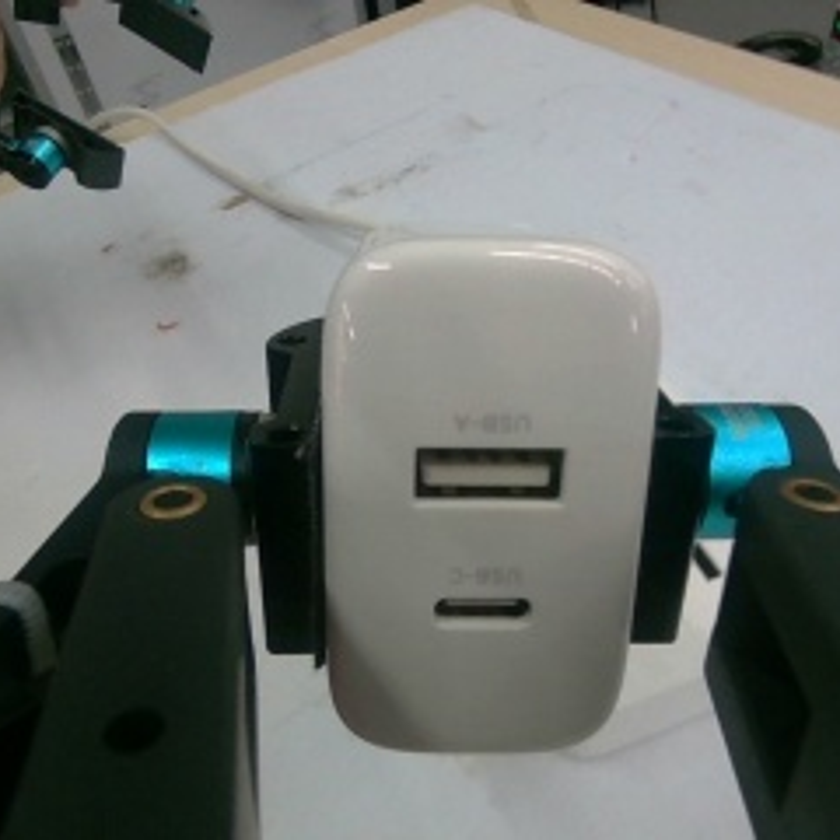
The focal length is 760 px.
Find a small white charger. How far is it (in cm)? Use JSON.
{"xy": [495, 334], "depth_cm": 7.9}
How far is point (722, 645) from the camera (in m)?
0.081
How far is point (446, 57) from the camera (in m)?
0.560
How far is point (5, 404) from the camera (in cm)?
36.6
